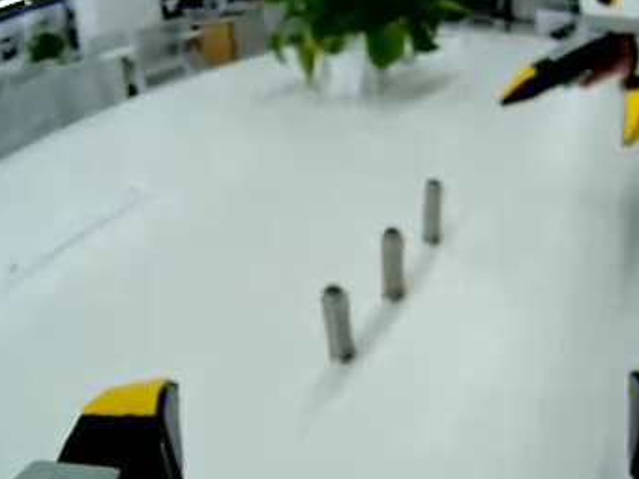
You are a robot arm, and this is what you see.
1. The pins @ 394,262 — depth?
roughly 26.6 centimetres
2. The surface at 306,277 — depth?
roughly 31.7 centimetres
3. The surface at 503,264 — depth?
roughly 29.7 centimetres
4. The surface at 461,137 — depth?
roughly 51.5 centimetres
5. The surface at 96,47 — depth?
roughly 312.8 centimetres
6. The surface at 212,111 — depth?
roughly 74.3 centimetres
